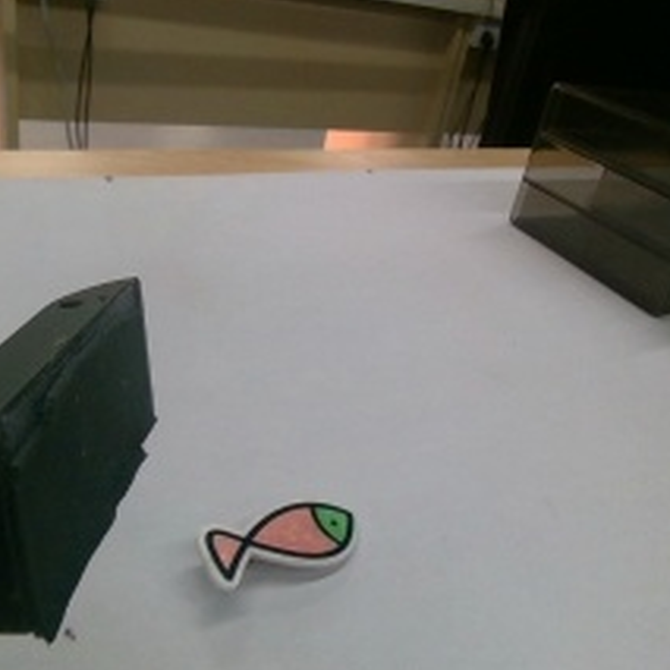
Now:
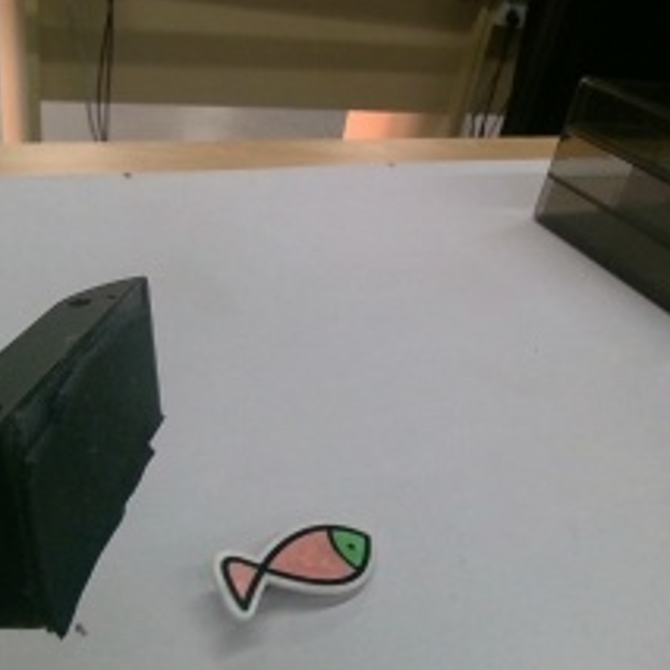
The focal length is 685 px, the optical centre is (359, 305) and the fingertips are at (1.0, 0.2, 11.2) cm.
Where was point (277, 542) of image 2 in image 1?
[261, 517]
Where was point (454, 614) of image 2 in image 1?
[436, 587]
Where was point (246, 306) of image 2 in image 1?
[229, 302]
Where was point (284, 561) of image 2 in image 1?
[268, 535]
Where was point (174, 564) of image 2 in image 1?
[160, 540]
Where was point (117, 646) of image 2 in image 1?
[103, 619]
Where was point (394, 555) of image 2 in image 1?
[377, 531]
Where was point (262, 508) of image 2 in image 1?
[246, 486]
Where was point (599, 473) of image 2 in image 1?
[577, 457]
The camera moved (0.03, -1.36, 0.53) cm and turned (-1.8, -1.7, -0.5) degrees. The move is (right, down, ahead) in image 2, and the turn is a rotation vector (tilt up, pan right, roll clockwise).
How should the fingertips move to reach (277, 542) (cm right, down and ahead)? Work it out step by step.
Match in image 1: (261, 517)
Lens distortion: small
With the camera's turn undone = (261, 517) rotated by (1.8, 1.7, 0.5) degrees = (281, 492)
Parallax in y = 492 - 542 = -50 px
Pixels from centre = 492 - 305 = 187 px
Depth = (focal length · move down - pixels from centre · move ahead) / parallax = (685 · (-1.36) - 187 · 0.53) / (-50) = (-931.6 - 99.11) / (-50) = -1030.71 / (-50) = 20.6 cm
Right of the camera = (x - centre x) · depth / focal length = (277 - 359) · 20.6 / 685 = -2.5 cm
Down from the camera = (y - centre y) · depth / focal length = (542 - 305) · 20.6 / 685 = 7.1 cm
From the fingertips = (right, down, depth) - fingertips = (-2.5, 7.1, 20.6) - (1.0, 0.2, 11.2) = (-3.5, 6.9, 9.4) cm
Would the fingertips close on that exact spot? no
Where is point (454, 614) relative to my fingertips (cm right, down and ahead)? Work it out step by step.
Match in image 1: (436, 587)
Lens distortion: small
With the camera's turn undone = (436, 587) rotated by (1.8, 1.7, 0.5) degrees = (453, 564)
Parallax in y = 564 - 614 = -50 px
Pixels from centre = 564 - 305 = 259 px
Depth = (focal length · move down - pixels from centre · move ahead) / parallax = (685 · (-1.36) - 259 · 0.53) / (-50) = (-931.6 - 137.27) / (-50) = -1068.87 / (-50) = 21.4 cm
Right of the camera = (x - centre x) · depth / focal length = (454 - 359) · 21.4 / 685 = 3.0 cm
Down from the camera = (y - centre y) · depth / focal length = (614 - 305) · 21.4 / 685 = 9.7 cm
From the fingertips = (right, down, depth) - fingertips = (3.0, 9.7, 21.4) - (1.0, 0.2, 11.2) = (2.0, 9.5, 10.2) cm
Would the fingertips close on that exact spot? no
